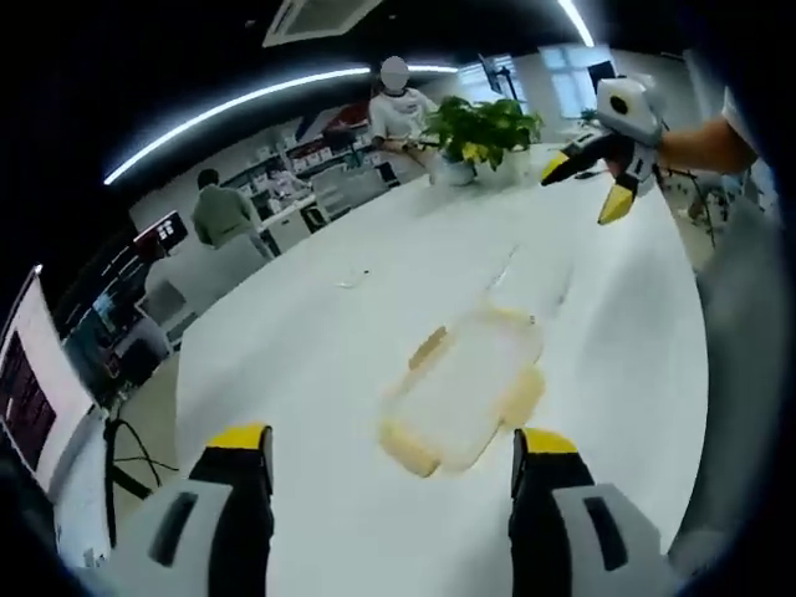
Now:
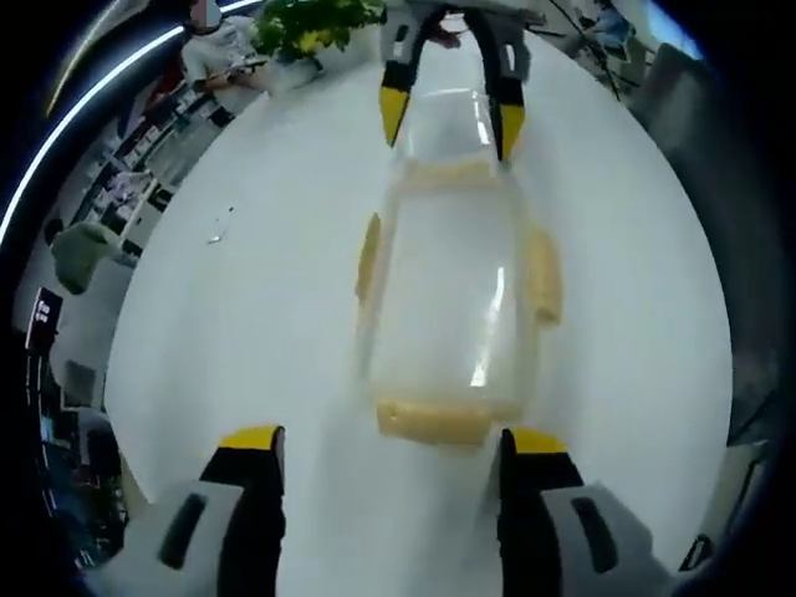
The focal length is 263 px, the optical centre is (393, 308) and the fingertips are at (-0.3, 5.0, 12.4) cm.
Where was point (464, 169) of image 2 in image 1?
[515, 315]
